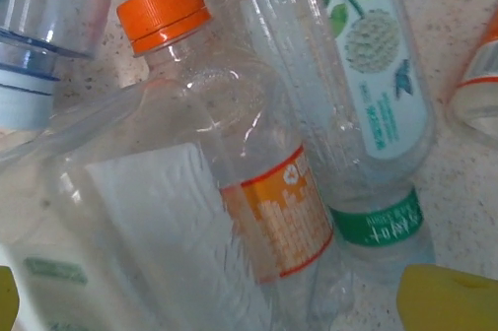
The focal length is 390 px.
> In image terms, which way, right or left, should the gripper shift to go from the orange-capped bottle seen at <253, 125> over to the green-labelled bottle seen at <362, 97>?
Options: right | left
right
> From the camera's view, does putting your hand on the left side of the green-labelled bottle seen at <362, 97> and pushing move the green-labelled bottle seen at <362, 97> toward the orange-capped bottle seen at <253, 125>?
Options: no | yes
no
